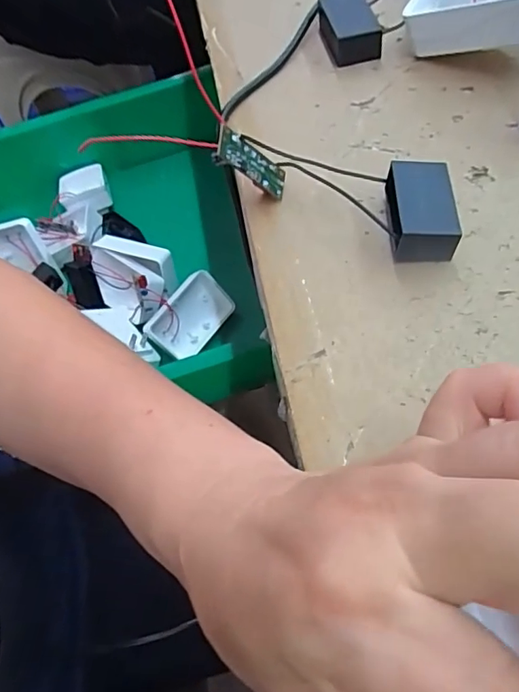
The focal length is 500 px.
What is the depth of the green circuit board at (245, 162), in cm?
25.0
